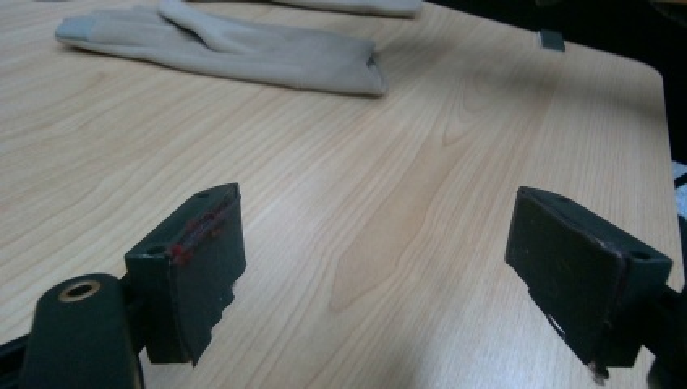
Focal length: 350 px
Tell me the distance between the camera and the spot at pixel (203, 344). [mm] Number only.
76

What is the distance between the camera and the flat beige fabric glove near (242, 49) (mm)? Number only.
264

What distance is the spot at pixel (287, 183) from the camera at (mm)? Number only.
182

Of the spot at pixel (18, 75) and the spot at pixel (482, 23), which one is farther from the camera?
spot at pixel (482, 23)

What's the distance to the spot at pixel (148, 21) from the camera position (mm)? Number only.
265

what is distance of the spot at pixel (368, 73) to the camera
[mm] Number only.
250

